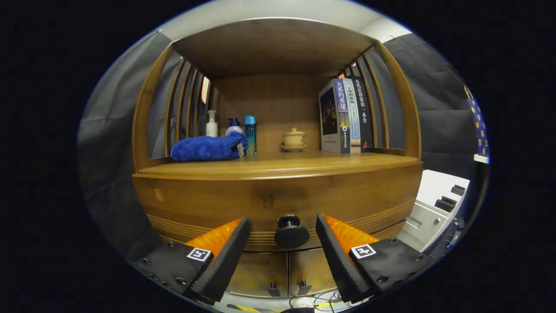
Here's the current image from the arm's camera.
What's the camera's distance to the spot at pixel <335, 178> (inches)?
7.5 inches

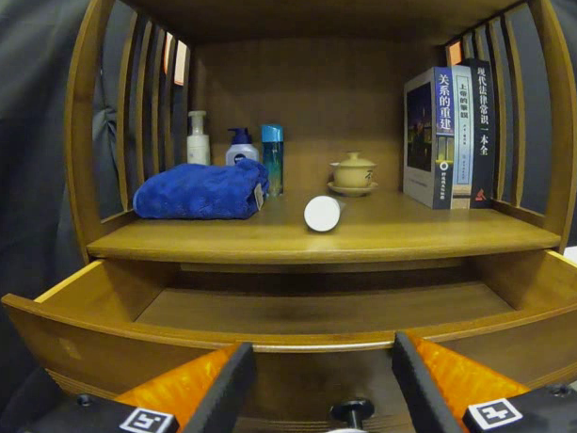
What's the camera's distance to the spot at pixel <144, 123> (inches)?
17.0 inches

